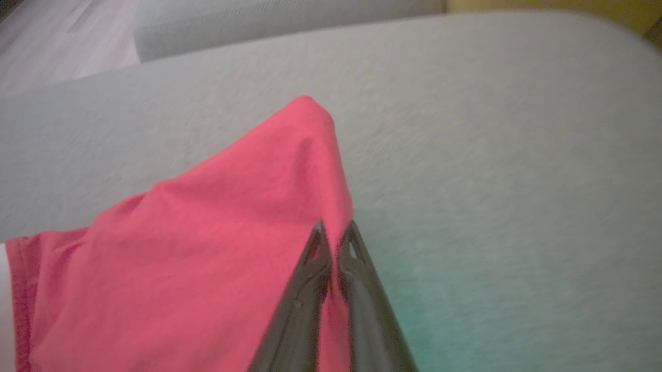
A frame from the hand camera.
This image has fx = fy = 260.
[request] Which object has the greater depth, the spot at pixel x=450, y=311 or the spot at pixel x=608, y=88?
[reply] The spot at pixel x=608, y=88.
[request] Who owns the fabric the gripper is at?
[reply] I can't tell who owns it from a photo.
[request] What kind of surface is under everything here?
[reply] It's a smooth grey padded surface with a rounded corner, likely a sofa or cushioned seat.
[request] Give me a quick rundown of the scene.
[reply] A pinkish-red piece of fabric is bunched up into a peak at the gripper's two dark fingers, which come in from the bottom edge. It's over a grey padded surface, with another grey padded piece behind it and a bit of yellow at the top right. A patch of light-coloured floor shows at the top left.
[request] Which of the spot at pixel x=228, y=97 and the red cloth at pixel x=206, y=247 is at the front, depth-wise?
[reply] The red cloth at pixel x=206, y=247.
